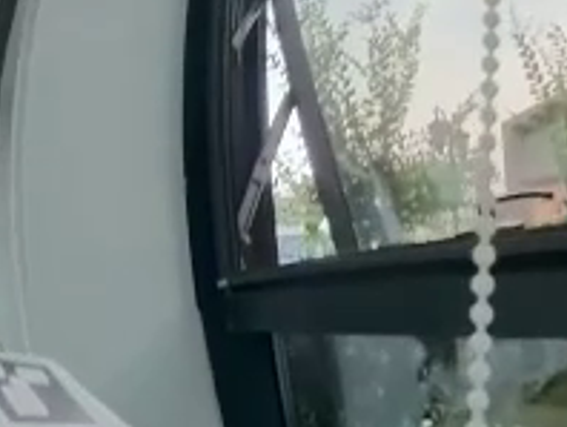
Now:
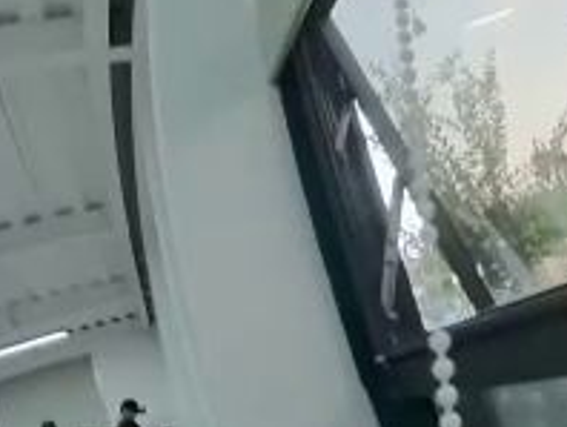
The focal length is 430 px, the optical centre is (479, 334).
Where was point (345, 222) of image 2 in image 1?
[219, 126]
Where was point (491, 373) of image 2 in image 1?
[341, 321]
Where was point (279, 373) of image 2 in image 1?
[107, 279]
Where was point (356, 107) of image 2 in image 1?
[268, 9]
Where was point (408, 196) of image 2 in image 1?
[295, 117]
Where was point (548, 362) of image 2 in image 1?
[404, 319]
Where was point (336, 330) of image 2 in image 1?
[181, 245]
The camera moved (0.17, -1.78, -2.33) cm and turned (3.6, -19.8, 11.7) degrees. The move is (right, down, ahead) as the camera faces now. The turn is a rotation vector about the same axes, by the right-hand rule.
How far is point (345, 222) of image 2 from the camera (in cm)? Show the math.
Match in image 1: (219, 126)
Lens distortion: too large to triangulate
Depth ≈ 74.8 cm
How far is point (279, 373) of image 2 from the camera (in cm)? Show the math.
Match in image 1: (107, 279)
Lens distortion: too large to triangulate
Depth ≈ 67.2 cm
